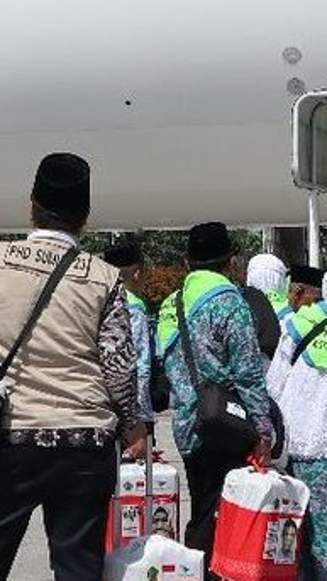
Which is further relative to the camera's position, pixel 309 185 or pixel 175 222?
pixel 175 222

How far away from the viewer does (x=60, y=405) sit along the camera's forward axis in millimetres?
6808

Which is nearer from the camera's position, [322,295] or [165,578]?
[165,578]

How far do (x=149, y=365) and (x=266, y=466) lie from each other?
8.19 feet

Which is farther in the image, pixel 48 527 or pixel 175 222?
pixel 175 222

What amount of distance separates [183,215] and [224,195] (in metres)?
0.86

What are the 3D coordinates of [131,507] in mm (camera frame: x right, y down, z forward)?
(-163, 1094, 9961)

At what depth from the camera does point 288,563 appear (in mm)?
8481

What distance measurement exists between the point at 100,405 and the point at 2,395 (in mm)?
375

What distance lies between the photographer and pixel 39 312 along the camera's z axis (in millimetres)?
6791

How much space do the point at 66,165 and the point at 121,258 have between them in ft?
13.1

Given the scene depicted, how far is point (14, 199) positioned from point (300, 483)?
10.2 m

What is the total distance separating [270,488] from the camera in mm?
8323

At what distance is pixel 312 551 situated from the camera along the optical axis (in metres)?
8.78

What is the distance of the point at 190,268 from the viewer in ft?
29.1

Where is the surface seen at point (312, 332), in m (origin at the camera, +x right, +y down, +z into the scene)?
(0.68, 0.19, 8.94)

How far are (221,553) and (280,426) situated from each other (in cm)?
62

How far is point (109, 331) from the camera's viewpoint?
6880mm

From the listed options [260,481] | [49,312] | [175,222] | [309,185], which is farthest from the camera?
[175,222]

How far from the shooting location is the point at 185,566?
7.16m

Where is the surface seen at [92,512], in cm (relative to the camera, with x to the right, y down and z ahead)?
(-25, 78, 689)

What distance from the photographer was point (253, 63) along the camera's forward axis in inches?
634

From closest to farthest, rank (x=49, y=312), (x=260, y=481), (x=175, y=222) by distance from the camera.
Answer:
(x=49, y=312) → (x=260, y=481) → (x=175, y=222)
